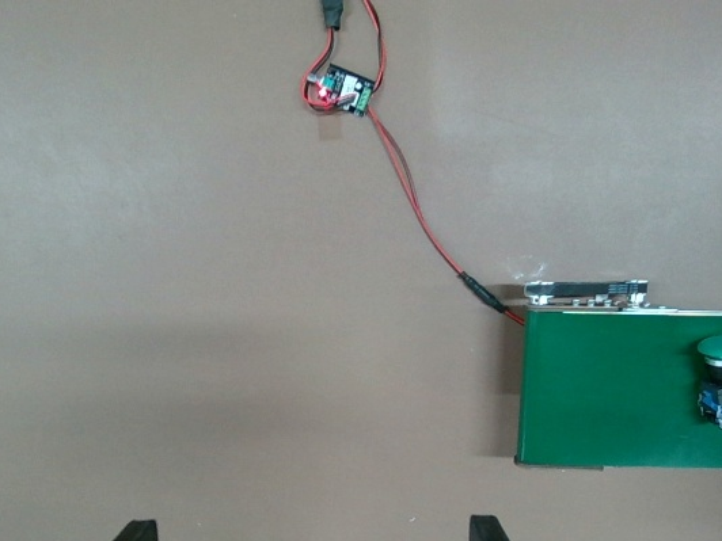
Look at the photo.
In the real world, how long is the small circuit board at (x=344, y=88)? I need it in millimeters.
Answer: 52
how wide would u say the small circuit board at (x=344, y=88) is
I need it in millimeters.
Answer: 33
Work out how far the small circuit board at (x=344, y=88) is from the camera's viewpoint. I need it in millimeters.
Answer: 510
